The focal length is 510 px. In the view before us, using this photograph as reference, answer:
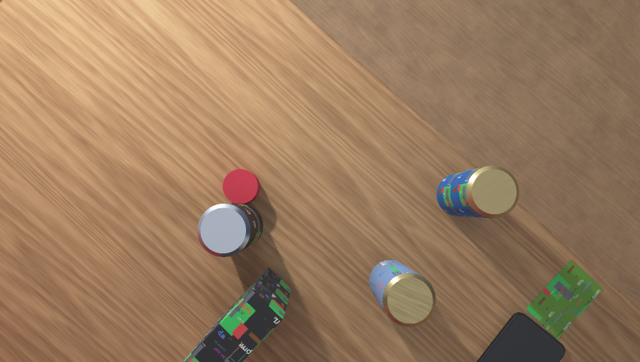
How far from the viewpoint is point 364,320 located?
632mm

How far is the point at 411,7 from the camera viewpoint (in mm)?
1323

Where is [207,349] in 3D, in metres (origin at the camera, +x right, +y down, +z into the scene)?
(-0.102, 0.153, 0.462)

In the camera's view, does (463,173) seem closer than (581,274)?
Yes

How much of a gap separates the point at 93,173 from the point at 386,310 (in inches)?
15.71

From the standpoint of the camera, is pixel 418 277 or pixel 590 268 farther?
pixel 590 268

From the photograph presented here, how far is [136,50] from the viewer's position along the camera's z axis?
25.46 inches

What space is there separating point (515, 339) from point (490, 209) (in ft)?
0.71

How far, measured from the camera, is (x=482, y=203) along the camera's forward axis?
1.664ft

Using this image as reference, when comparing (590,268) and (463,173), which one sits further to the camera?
(590,268)

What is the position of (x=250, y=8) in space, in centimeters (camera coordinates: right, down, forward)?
(-8.9, -22.0, 65.1)

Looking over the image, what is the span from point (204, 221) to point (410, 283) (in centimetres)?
21.3

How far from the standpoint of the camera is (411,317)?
500mm

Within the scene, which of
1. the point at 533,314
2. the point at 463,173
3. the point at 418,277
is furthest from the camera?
the point at 533,314

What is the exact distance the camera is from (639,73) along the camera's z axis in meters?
1.32

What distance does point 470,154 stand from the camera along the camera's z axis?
51.37 inches

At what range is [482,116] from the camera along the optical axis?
131.0cm

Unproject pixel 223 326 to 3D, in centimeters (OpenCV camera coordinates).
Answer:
(-8.8, 13.3, 46.3)

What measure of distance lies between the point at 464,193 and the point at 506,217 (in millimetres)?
154

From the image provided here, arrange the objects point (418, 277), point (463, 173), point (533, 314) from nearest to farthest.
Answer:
point (418, 277) → point (463, 173) → point (533, 314)

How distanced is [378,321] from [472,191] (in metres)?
0.22

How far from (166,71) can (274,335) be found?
35.8cm

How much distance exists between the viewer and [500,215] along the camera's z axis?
0.51 metres
